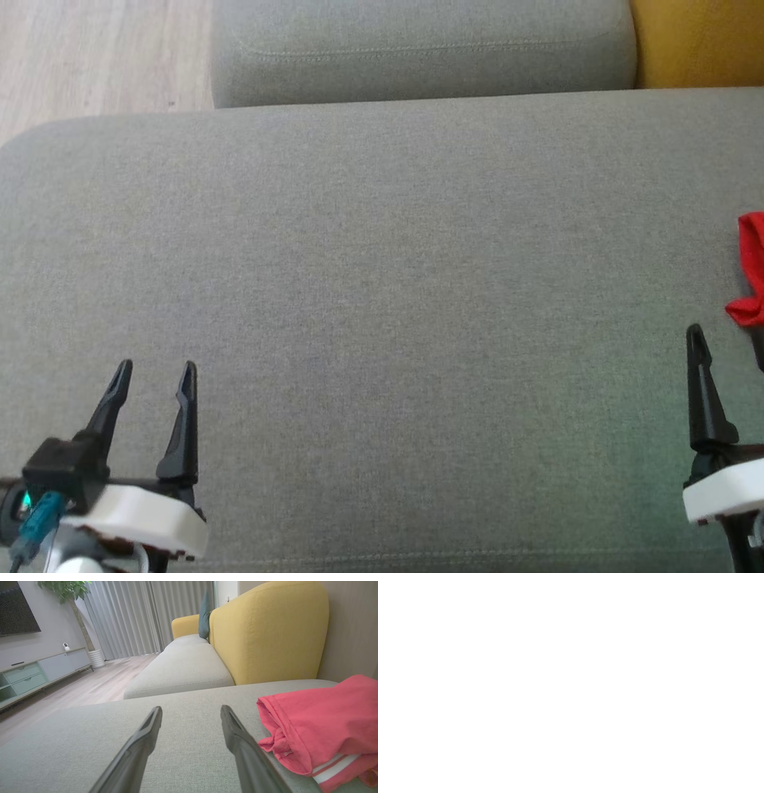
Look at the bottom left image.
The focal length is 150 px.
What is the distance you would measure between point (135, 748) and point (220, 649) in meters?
1.120

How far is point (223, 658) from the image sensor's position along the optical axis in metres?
0.969

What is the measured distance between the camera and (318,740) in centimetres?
18.4

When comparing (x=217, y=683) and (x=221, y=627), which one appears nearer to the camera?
(x=217, y=683)

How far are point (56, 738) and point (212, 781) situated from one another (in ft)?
1.357

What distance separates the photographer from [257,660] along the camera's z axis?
0.554 meters

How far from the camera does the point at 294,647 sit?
1.697 ft

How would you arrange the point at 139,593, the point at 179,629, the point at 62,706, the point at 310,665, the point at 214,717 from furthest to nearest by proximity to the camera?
the point at 139,593 → the point at 179,629 → the point at 62,706 → the point at 310,665 → the point at 214,717

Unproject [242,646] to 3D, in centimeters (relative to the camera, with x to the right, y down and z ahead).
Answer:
(21.0, -20.5, 56.6)

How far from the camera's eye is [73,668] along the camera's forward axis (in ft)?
8.068

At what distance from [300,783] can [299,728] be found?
2.89 inches

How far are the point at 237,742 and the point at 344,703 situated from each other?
230 millimetres

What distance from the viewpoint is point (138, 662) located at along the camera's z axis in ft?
9.832

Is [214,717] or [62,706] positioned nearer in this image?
[214,717]

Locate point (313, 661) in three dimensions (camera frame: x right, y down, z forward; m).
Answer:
(0.472, -0.142, 0.539)

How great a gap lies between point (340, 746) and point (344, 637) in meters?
0.501

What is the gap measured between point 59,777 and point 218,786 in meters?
0.287

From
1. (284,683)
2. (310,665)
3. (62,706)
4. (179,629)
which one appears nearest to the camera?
(284,683)

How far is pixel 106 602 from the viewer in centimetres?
331.4

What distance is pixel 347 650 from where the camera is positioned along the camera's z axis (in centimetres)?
44.9

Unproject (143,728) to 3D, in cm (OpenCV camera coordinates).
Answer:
(-2.7, 1.8, 8.7)

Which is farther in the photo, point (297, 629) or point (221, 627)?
point (221, 627)

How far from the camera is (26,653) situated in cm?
203.5
